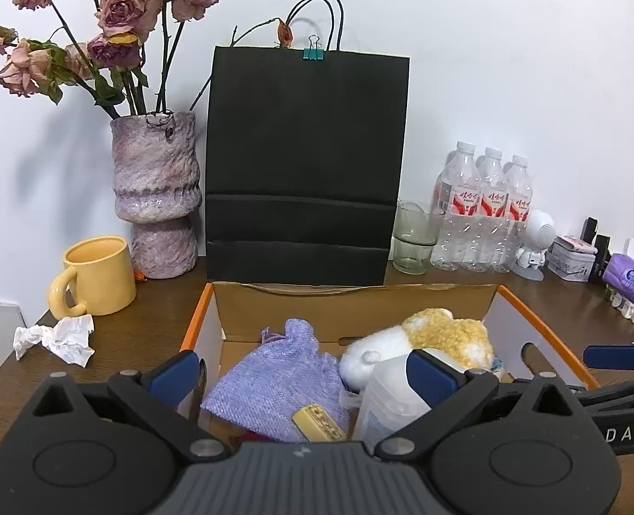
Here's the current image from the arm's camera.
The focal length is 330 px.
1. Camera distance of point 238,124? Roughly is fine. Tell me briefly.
38 centimeters, roughly.
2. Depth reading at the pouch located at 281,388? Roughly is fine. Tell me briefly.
Depth: 21 centimeters.
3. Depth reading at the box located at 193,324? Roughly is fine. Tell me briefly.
Maybe 24 centimeters.
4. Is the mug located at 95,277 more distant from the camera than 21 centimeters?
yes
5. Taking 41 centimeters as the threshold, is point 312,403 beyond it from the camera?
no
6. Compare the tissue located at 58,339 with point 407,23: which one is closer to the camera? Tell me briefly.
The tissue located at 58,339 is closer to the camera.
